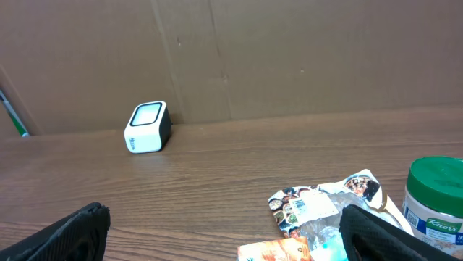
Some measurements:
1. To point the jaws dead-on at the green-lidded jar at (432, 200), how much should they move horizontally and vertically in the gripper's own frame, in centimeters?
right: 19.2, down: 8.1
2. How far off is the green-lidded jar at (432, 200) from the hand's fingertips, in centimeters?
23.1
